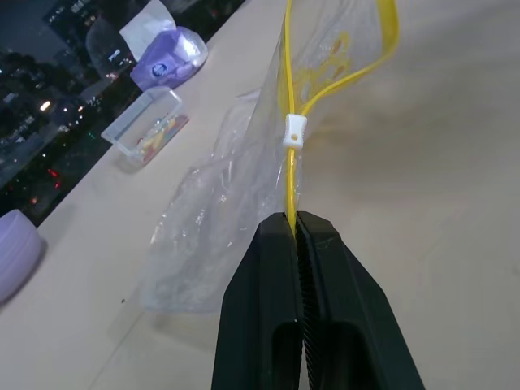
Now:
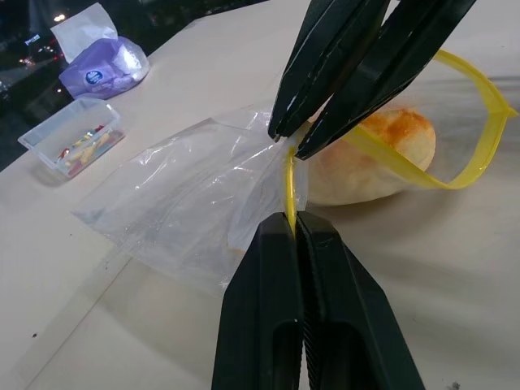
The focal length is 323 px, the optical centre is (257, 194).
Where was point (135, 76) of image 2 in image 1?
[195, 63]
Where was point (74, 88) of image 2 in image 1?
[143, 84]
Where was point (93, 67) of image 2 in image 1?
[158, 61]
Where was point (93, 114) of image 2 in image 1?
[160, 103]
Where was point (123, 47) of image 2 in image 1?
[181, 36]
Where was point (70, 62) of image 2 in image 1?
[138, 60]
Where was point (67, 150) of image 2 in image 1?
[141, 139]
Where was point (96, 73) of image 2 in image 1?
[160, 66]
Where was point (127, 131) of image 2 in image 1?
[190, 114]
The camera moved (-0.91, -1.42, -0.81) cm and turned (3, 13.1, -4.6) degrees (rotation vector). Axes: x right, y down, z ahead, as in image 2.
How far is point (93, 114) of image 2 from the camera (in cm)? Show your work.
In image 1: (160, 103)
Lens distortion: small
Without the rotation = (160, 103) rotated by (-3, -13.1, 4.6) degrees = (82, 102)
Shift in y = 102 - 114 = -12 px
Pixels from centre = 102 - 194 = -92 px
Depth = (focal length * move down - pixels from centre * move ahead) / shift = (323 * (-1.42) - (-92) * (-0.81)) / (-12) = (-458.66 - 74.52) / (-12) = -533.18 / (-12) = 44.4 cm
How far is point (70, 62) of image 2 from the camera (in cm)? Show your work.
In image 1: (138, 60)
Lens distortion: small
Without the rotation = (138, 60) rotated by (-3, -13.1, 4.6) degrees = (61, 52)
Shift in y = 52 - 62 = -10 px
Pixels from centre = 52 - 194 = -142 px
Depth = (focal length * move down - pixels from centre * move ahead) / shift = (323 * (-1.42) - (-142) * (-0.81)) / (-10) = (-458.66 - 115.02) / (-10) = -573.68 / (-10) = 57.4 cm
